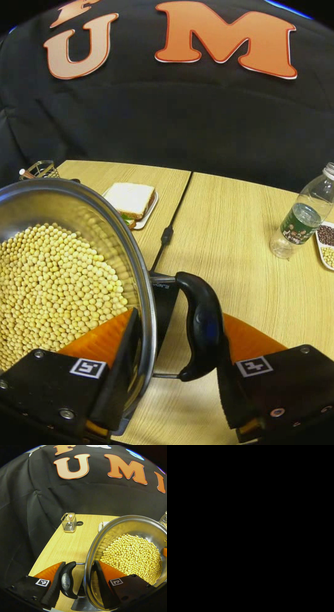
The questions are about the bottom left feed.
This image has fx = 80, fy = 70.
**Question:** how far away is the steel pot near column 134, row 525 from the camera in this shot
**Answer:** roughly 7 inches

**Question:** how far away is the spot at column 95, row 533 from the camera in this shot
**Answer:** roughly 17 inches

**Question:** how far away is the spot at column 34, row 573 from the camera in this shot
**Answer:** roughly 9 inches

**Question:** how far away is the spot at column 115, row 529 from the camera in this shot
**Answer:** roughly 7 inches

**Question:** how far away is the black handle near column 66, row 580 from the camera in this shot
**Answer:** roughly 3 inches

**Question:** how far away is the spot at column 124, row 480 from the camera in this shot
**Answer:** roughly 15 inches

